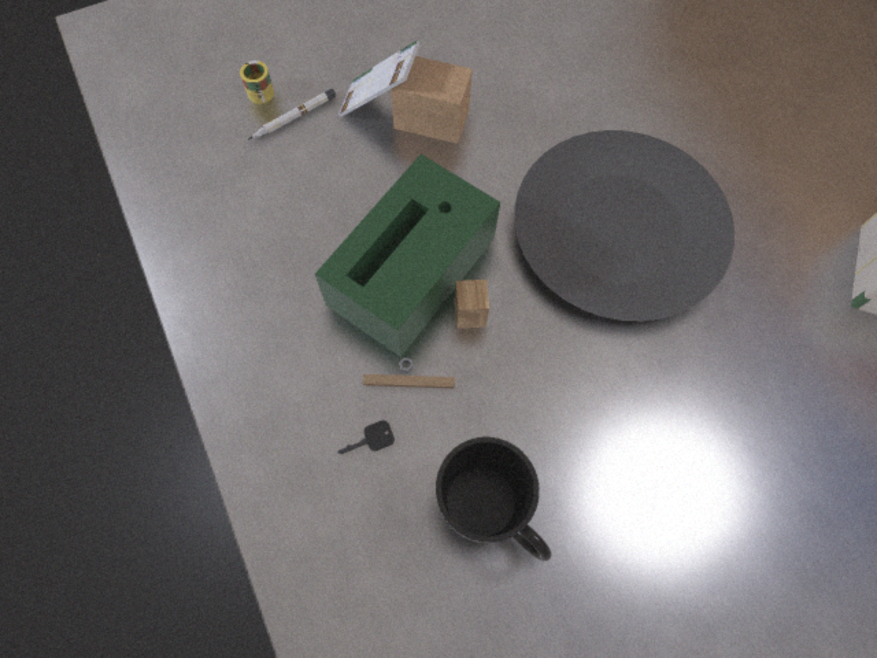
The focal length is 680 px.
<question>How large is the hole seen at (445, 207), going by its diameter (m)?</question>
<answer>0.013 m</answer>
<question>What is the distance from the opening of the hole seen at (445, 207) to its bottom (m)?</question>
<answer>0.011 m</answer>
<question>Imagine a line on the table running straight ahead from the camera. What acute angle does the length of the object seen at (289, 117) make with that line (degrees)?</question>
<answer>53 degrees</answer>
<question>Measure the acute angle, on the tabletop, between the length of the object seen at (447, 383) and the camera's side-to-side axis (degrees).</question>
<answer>2 degrees</answer>
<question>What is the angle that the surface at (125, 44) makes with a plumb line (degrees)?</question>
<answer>90 degrees</answer>
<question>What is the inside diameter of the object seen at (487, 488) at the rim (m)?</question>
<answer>0.076 m</answer>
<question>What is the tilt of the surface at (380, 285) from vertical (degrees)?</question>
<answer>90 degrees</answer>
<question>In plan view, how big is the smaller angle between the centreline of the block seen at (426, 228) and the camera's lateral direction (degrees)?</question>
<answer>54 degrees</answer>
